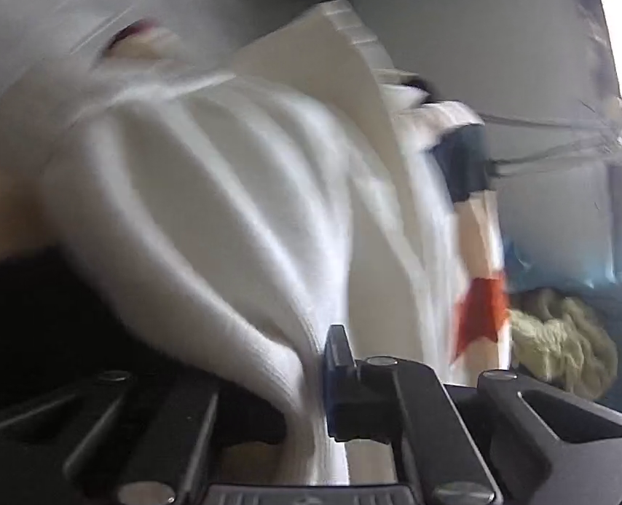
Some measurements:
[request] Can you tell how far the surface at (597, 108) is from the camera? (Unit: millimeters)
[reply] 1635
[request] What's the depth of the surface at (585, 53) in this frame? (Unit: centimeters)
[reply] 159.5
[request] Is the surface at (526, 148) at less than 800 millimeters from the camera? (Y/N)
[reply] N
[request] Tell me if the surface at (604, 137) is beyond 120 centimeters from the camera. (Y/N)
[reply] Y
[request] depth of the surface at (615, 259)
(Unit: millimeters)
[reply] 1808
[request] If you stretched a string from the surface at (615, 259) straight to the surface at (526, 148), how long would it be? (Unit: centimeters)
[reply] 57.4
